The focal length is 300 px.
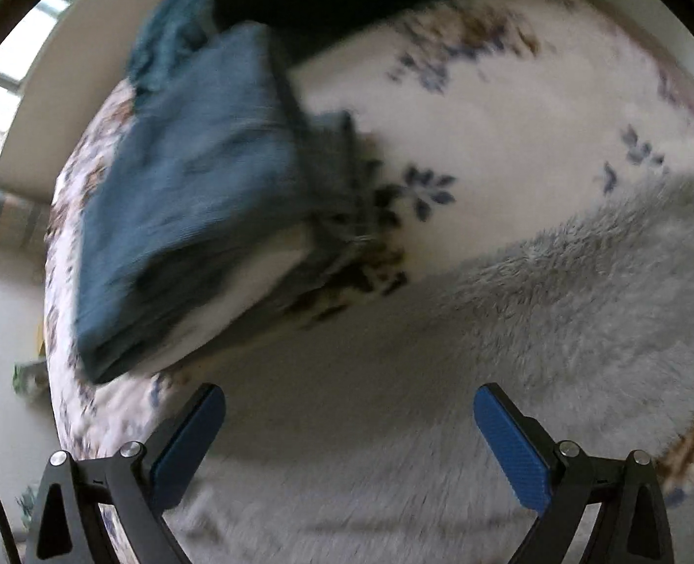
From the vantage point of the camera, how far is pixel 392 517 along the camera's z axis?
5.76 inches

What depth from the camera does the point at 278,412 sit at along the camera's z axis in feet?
0.629

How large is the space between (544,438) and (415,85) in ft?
0.800

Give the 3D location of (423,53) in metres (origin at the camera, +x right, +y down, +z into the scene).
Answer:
(0.066, -0.202, 0.202)

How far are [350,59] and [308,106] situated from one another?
0.218ft

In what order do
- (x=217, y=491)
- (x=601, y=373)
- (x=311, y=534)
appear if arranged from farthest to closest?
(x=217, y=491) → (x=311, y=534) → (x=601, y=373)

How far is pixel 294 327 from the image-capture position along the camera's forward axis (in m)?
0.199

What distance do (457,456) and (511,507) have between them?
53 mm

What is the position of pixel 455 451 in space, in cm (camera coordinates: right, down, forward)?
(6.3, 9.7, 14.5)

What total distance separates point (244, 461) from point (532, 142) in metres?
0.314

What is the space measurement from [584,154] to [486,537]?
261 mm

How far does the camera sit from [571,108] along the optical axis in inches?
5.94

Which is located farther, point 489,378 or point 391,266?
point 391,266

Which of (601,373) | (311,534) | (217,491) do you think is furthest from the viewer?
(217,491)

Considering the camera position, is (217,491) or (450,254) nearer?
(450,254)

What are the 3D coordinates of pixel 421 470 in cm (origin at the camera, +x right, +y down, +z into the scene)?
(4.4, 11.1, 14.9)

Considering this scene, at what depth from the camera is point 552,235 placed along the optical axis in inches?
5.83

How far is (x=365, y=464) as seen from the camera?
0.162 metres

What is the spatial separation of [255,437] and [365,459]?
86mm

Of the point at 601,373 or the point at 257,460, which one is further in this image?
the point at 257,460

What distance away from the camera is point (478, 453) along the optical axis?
13.9 cm

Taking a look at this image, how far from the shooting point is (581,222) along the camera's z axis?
14.2cm

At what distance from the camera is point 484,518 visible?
0.411 feet
